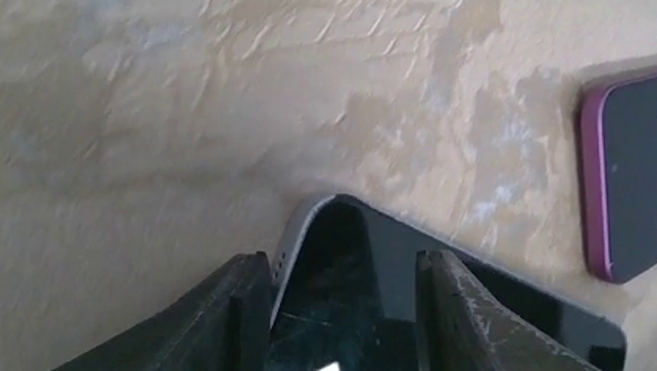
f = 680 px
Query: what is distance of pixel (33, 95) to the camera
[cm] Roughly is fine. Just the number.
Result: 13
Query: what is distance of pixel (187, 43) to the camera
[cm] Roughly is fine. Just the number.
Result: 14
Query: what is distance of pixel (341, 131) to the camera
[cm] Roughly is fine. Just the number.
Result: 17
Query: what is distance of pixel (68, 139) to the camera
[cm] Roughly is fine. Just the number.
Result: 13
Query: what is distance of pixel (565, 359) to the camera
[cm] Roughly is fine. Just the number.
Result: 9
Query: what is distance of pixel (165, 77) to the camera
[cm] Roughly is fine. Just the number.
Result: 14
